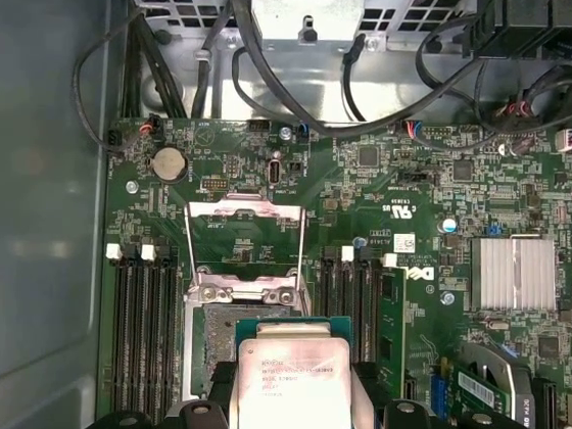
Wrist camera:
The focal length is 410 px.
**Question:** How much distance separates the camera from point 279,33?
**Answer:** 174 mm

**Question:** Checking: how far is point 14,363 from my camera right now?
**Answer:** 166 mm

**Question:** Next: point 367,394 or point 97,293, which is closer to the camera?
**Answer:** point 367,394

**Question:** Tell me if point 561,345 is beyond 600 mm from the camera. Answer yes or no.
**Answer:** no

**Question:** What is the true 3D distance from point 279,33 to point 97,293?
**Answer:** 180 mm

